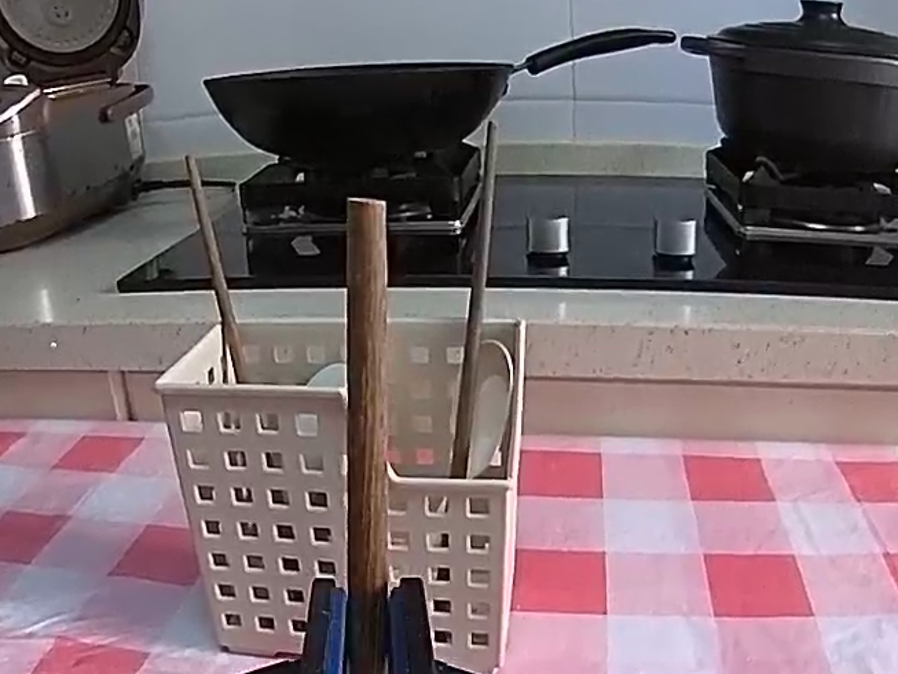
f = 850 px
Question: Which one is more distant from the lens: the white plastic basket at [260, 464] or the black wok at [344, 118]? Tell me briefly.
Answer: The black wok, I'd say.

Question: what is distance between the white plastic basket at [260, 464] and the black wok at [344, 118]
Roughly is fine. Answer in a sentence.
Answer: It comes to 463 mm.

